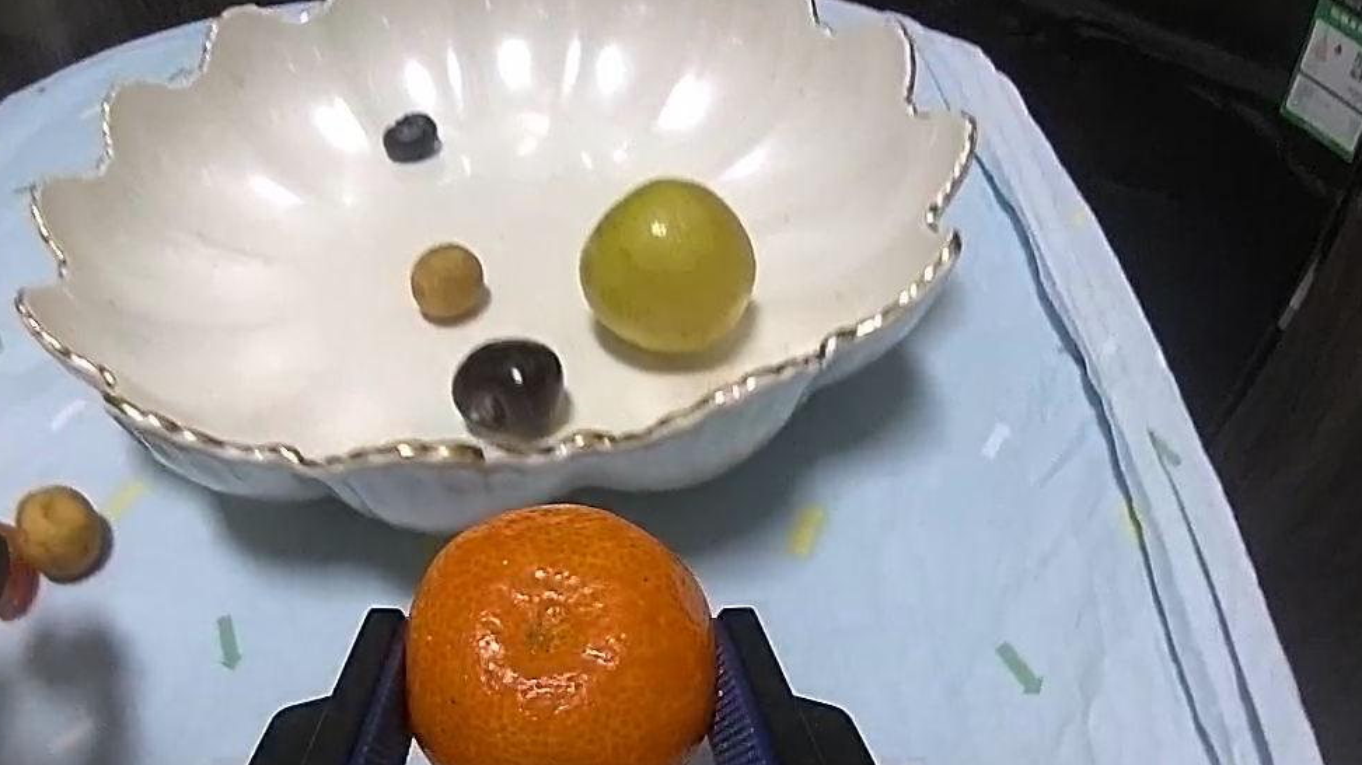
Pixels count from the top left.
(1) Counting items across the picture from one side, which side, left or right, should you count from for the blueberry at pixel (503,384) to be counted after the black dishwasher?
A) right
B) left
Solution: A)
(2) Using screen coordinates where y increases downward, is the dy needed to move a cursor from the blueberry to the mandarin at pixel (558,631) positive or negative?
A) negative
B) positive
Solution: B)
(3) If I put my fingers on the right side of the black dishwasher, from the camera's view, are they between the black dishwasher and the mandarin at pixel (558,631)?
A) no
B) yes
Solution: A)
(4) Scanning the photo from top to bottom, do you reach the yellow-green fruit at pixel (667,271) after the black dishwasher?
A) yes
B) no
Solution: A)
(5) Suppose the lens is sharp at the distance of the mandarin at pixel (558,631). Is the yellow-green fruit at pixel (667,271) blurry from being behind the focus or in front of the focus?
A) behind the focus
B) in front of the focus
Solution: A)
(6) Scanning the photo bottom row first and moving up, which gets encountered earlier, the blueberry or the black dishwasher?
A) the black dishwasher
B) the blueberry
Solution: B)
